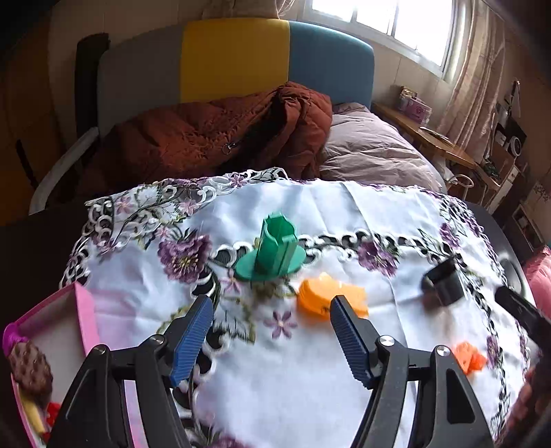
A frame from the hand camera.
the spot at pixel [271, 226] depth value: 183 mm
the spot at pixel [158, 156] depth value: 403 mm
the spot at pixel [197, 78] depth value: 530 mm
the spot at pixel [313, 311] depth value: 192 mm
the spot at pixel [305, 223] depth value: 265 mm
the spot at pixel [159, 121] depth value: 469 mm
